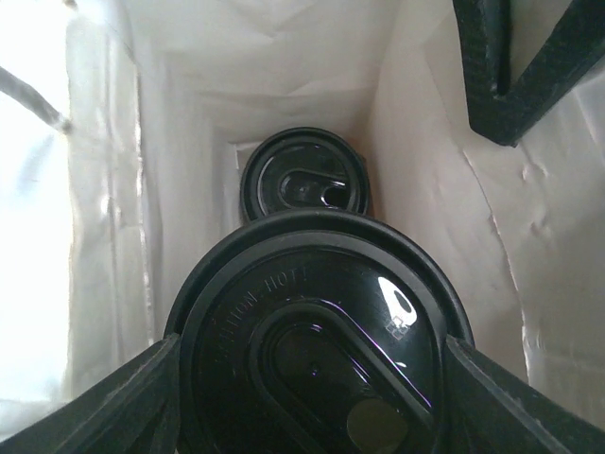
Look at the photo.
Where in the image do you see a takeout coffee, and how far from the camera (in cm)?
(312,331), 9.7 centimeters
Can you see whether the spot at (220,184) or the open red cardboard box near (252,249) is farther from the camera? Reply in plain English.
I can't spot any open red cardboard box.
